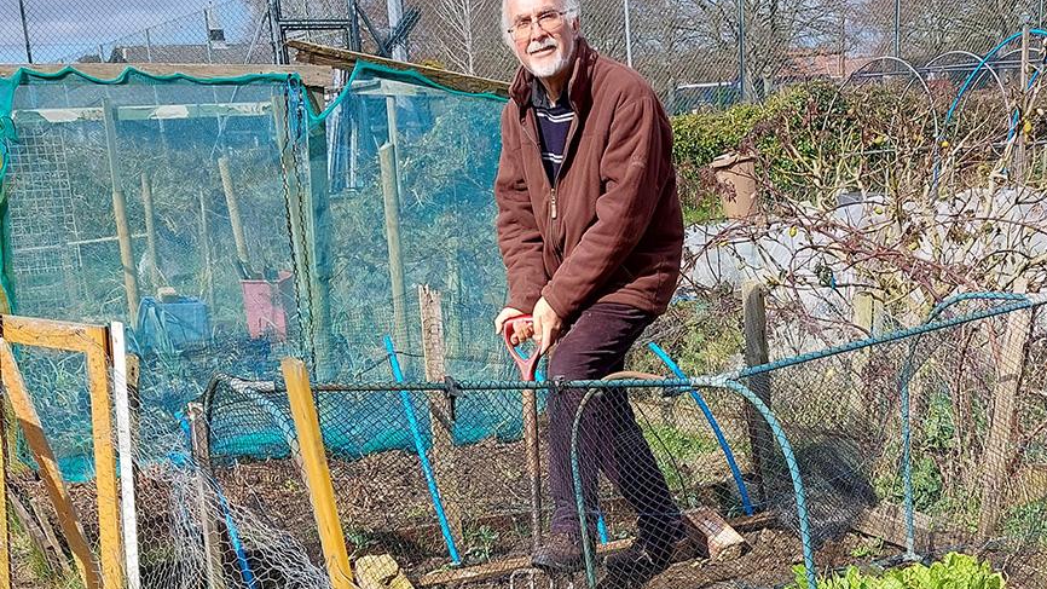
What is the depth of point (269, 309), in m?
5.45
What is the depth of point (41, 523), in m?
3.55
